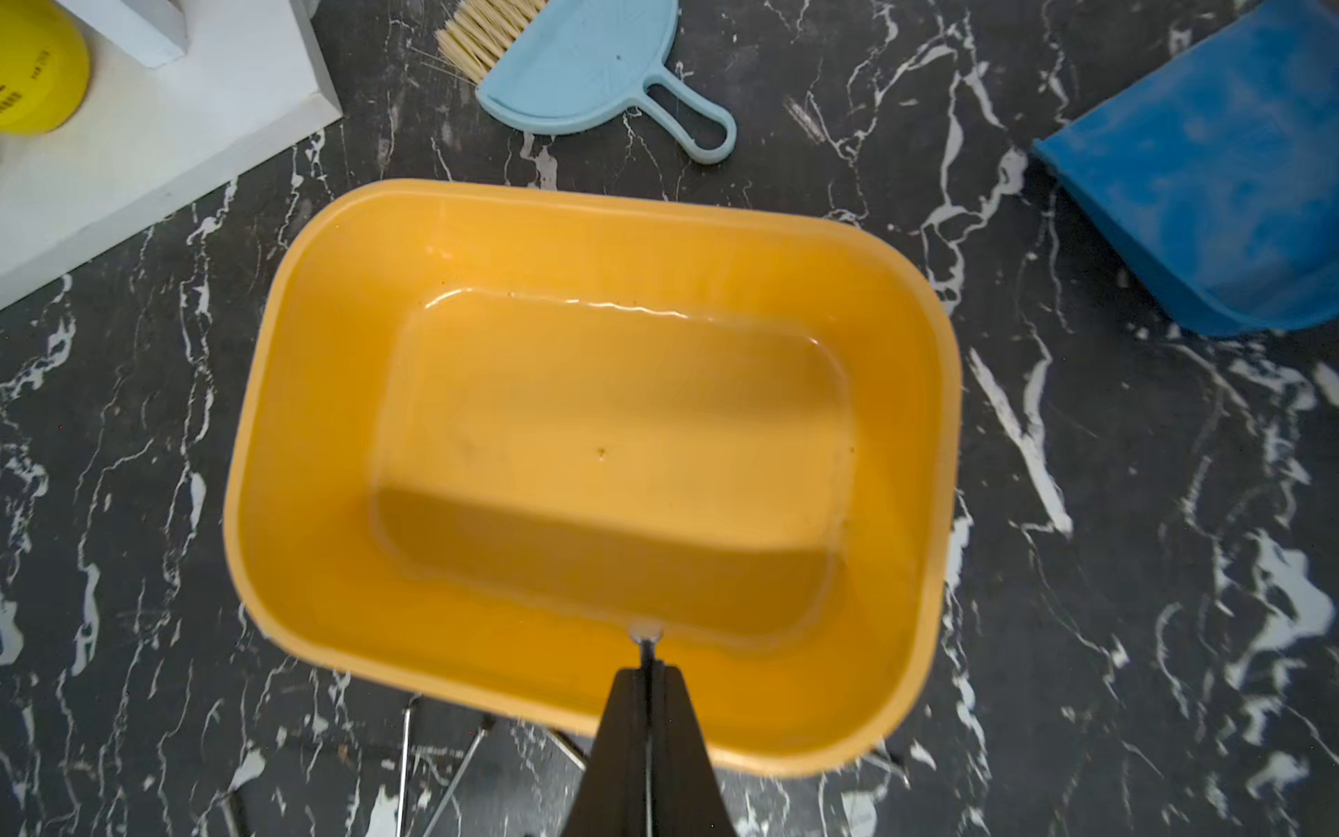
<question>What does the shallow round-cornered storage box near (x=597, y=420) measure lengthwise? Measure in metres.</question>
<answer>about 0.246 m</answer>
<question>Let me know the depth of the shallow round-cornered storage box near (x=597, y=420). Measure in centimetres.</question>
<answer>about 22.3 cm</answer>
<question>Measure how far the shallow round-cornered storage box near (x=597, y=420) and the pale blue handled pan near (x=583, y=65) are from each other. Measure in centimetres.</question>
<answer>about 17.1 cm</answer>
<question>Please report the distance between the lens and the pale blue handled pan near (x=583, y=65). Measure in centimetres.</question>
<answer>about 24.0 cm</answer>
